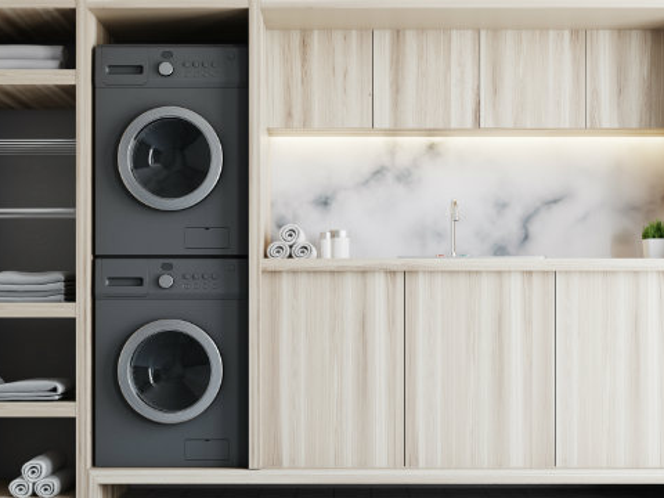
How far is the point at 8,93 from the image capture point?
10.6 feet

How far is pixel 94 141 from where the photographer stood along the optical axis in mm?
3068

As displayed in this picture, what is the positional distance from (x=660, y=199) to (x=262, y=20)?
5.90 feet

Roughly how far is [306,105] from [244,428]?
1241mm

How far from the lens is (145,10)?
304 cm

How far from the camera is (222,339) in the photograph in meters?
3.03

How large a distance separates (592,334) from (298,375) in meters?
1.08

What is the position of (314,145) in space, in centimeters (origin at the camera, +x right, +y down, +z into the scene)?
(-7, -44, 355)

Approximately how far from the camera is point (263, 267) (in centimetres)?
302

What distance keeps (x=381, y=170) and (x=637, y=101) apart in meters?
1.05

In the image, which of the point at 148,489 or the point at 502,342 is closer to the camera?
the point at 502,342

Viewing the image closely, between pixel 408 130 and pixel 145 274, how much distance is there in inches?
45.3

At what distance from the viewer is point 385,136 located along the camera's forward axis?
3.52m

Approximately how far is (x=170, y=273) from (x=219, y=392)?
466 mm

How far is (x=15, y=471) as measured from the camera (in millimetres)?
3469

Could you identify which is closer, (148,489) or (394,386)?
(394,386)

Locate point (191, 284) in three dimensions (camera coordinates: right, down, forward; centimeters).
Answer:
(-51, 13, 304)

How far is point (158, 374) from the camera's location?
3.06 metres

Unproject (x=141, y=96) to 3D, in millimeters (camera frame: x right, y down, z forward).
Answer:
(-696, -560, 3067)

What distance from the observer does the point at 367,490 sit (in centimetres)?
347
